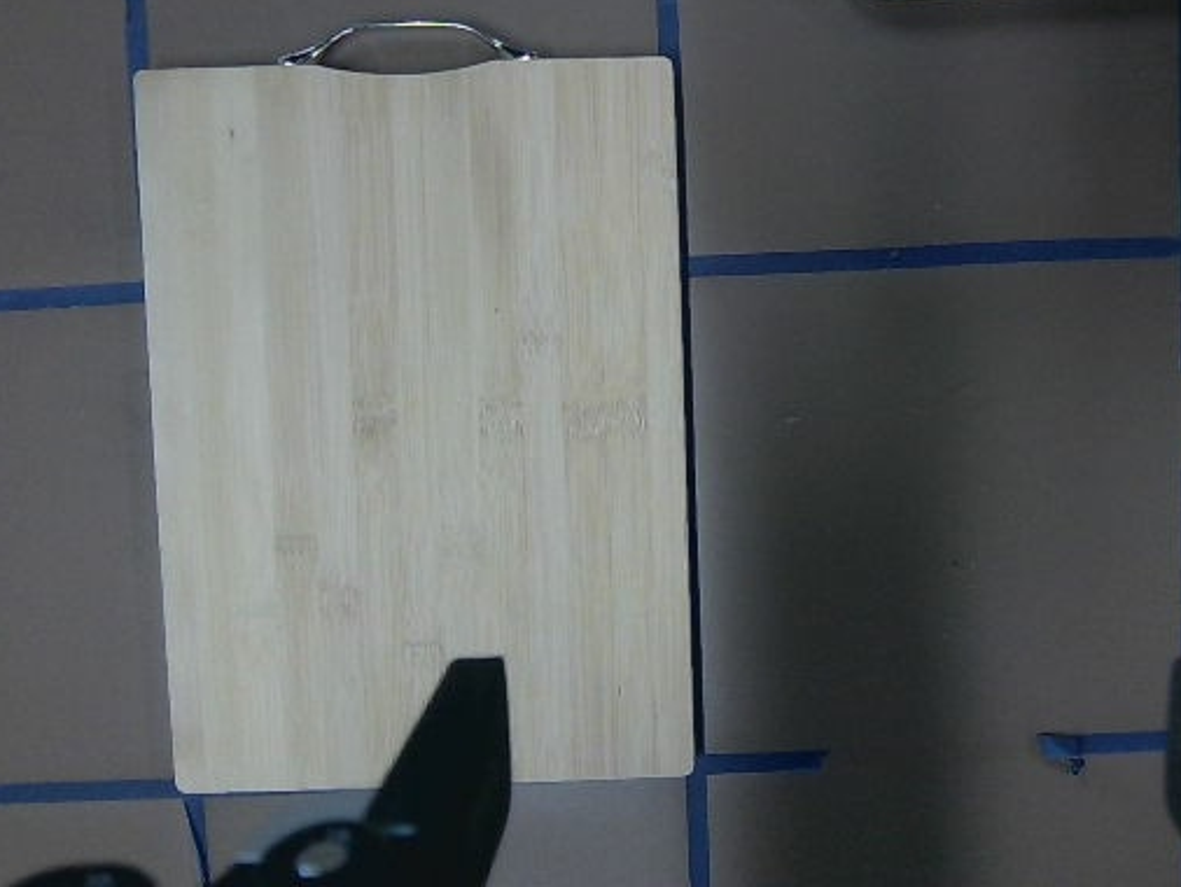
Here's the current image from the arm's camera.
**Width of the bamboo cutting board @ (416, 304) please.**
approx. 0.240 m

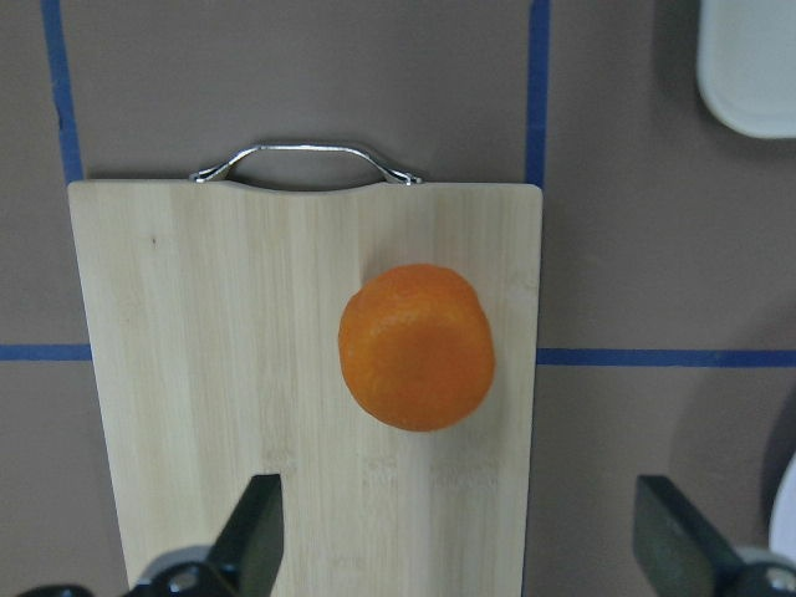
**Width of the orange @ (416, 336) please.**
approx. 0.065 m

